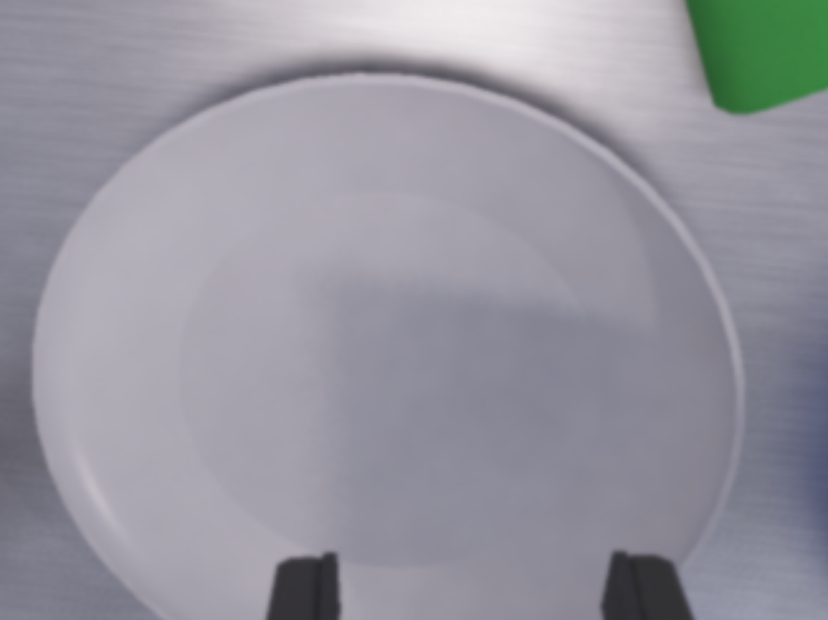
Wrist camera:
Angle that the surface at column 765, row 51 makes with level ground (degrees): 2°
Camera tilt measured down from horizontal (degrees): 66°
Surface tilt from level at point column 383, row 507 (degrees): 0°
